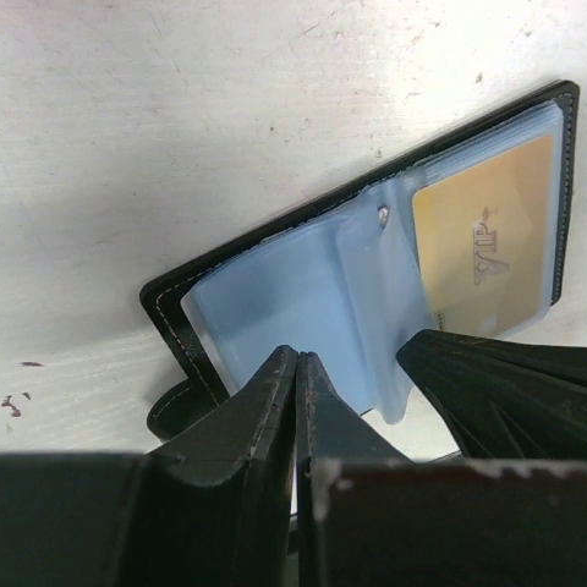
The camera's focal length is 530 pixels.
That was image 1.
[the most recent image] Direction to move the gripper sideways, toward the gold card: right.
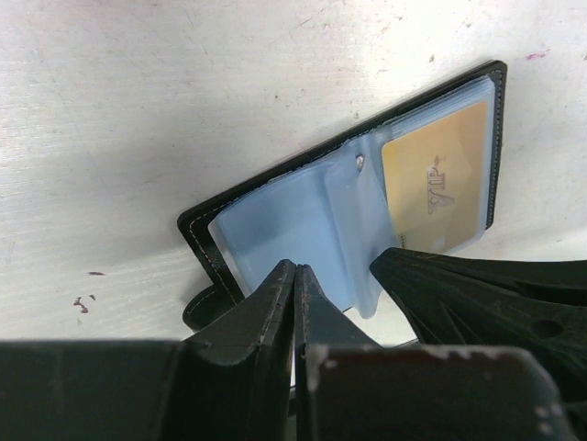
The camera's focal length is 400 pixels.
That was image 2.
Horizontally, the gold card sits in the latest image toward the right.
